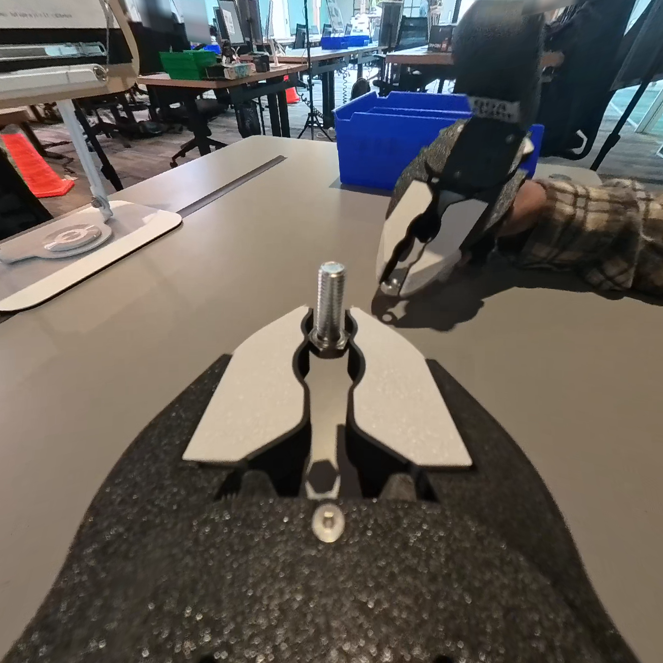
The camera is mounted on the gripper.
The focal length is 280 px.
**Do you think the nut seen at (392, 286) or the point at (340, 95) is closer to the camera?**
The nut seen at (392, 286) is closer.

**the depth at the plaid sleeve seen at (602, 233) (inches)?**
The plaid sleeve seen at (602, 233) sits about 9.9 in away.

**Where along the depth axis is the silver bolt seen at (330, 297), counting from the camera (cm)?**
Close to 10.1 cm.

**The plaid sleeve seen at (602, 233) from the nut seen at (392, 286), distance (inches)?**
Just about 7.9 in.

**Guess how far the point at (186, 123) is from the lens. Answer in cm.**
238.1 cm or so.

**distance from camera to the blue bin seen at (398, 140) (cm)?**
Somewhere near 40.4 cm.

